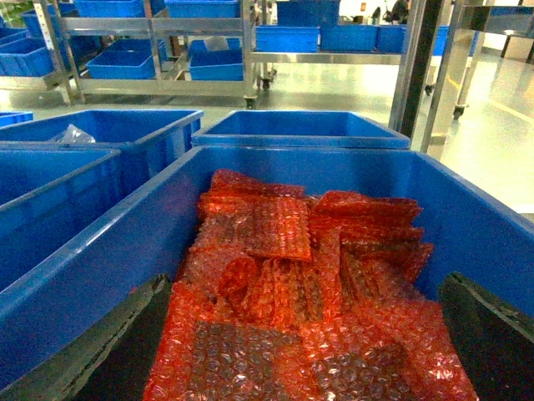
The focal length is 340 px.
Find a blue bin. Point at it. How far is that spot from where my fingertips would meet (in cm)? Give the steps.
Where the fingertips would meet: at (302, 283), depth ≈ 10.1 cm
Blue bin: at (330, 123), depth ≈ 95.3 cm
Forward = object depth - fingertip depth = 95.3 - 10.1 = 85.2 cm
Right of the fingertips ≈ 15.6 cm
Down from the fingertips ≈ -26.3 cm
Distance = sqrt(forward^2 + right^2 + down^2) = sqrt(85.2^2 + 15.6^2 + (-26.3)^2) = 90.5 cm
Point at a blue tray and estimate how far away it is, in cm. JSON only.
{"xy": [151, 137], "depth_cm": 59.7}
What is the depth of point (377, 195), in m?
0.534
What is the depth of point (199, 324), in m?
0.252
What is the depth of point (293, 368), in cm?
22.1
